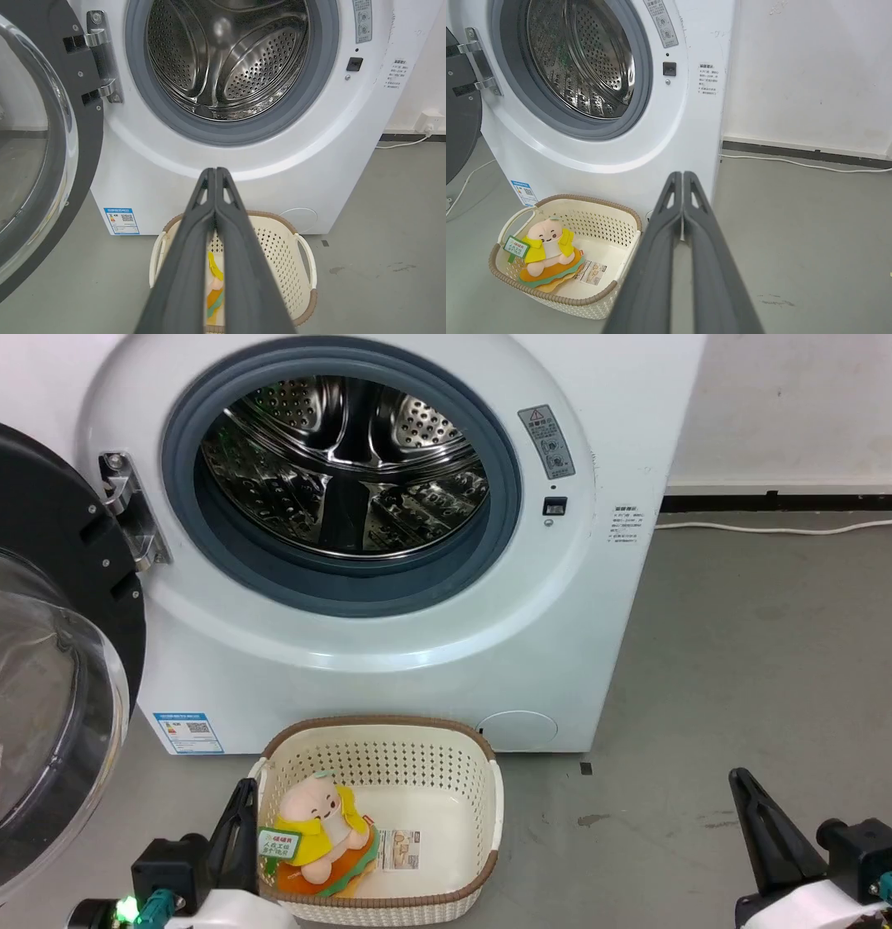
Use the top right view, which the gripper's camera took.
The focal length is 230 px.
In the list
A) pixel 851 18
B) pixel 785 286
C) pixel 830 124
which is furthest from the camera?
pixel 830 124

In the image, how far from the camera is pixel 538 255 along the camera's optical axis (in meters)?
0.508

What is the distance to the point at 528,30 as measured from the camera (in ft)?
1.605

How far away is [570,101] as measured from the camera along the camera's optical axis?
1.863 feet

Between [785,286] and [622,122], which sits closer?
[622,122]

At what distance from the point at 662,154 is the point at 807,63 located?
63.7 cm

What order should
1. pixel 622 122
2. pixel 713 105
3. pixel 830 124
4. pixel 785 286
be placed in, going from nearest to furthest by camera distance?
pixel 713 105
pixel 622 122
pixel 785 286
pixel 830 124

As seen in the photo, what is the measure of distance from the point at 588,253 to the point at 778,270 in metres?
0.509

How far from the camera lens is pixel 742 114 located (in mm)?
897

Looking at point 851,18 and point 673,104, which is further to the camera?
point 851,18

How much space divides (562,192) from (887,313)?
852mm

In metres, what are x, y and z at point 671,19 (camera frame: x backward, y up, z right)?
(-0.327, 0.217, 0.004)

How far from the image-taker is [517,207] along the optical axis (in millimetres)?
786

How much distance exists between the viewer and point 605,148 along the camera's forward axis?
52.0cm

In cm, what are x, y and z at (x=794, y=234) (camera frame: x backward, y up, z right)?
(-66.3, -20.2, 37.4)

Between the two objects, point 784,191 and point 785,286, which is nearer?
point 785,286

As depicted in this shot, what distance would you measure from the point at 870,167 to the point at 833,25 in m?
0.575

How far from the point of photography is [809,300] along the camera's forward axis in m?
0.517

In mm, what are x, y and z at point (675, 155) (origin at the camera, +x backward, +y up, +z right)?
(-455, 22, 11)

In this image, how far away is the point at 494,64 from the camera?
0.471 metres

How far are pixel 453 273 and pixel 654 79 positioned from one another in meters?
0.740

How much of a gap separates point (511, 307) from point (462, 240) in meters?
0.319

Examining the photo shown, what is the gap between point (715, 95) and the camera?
36.0 cm
